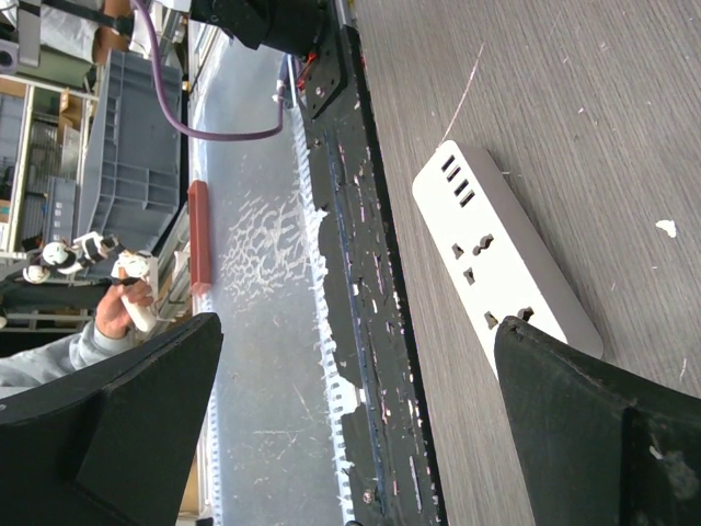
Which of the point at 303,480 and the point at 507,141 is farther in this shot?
the point at 303,480

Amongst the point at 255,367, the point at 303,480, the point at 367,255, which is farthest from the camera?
the point at 255,367

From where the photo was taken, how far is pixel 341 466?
0.426 meters

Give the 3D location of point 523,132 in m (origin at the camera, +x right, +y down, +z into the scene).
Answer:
(0.107, -0.081, 0.291)

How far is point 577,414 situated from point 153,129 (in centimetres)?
122.3

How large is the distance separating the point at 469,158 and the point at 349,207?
179 millimetres

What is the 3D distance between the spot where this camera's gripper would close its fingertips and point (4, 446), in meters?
0.098

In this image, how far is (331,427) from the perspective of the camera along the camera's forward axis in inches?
17.49

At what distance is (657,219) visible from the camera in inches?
8.64

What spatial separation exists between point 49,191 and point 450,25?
13.840 feet

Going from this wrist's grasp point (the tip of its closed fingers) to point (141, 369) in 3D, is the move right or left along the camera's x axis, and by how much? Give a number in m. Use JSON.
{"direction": "left", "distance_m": 0.045}

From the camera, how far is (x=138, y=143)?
3.651 ft

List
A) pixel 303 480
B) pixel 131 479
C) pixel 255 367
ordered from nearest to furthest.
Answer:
pixel 131 479 → pixel 303 480 → pixel 255 367

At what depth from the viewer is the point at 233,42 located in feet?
2.681

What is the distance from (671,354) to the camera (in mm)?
209

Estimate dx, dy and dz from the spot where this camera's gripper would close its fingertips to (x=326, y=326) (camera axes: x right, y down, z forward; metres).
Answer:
(-0.024, 0.042, 0.319)

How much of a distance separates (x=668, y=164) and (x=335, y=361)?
1.024ft

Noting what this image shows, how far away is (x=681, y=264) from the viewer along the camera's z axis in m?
0.209

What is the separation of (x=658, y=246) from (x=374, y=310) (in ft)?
0.760

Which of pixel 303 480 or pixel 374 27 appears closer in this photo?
pixel 374 27

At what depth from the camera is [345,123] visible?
1.560 feet

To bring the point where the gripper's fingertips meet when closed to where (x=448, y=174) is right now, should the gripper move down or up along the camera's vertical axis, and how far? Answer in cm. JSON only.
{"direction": "up", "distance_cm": 7.6}

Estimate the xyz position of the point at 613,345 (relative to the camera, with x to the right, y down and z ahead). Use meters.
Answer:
(0.132, 0.042, 0.232)

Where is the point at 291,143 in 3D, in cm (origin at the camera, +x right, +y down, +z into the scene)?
(-7.0, -14.4, 57.5)

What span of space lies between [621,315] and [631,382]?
0.537 ft

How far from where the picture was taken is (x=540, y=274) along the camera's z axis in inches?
9.71

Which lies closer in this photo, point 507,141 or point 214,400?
point 507,141
